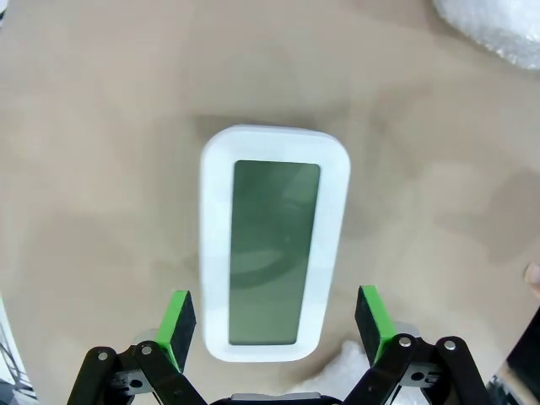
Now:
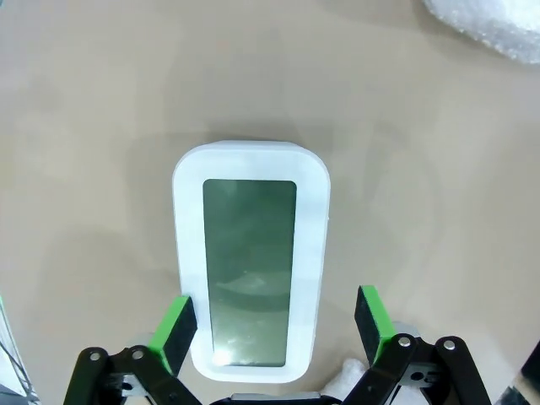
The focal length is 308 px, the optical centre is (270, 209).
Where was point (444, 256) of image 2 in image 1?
[439, 242]
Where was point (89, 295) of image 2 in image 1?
[91, 279]
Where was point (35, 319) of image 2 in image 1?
[31, 305]
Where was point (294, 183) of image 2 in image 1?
[318, 166]
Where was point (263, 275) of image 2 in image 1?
[283, 255]
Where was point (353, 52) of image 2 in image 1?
[368, 47]
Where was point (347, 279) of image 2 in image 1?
[350, 262]
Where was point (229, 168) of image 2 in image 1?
[259, 150]
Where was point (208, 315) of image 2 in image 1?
[226, 296]
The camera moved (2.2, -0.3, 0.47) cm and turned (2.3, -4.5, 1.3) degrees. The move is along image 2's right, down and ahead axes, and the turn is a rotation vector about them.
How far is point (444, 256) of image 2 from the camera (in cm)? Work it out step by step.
Match in image 1: (439, 242)
Lens distortion: too large to triangulate
Estimated depth: about 19.7 cm
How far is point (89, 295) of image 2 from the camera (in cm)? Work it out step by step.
Match in image 1: (91, 279)
Lens distortion: too large to triangulate
Estimated depth: about 19.6 cm
